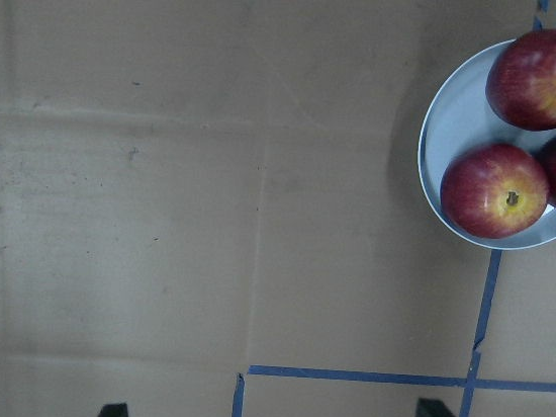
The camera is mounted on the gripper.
Would packing the apple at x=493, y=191 away shrink the tally of items left of the gripper in the camera's view?
Answer:
no
I want to add a text label beside the apple on its side away from the gripper. Should it go to the left or right of the apple?
Answer:
right
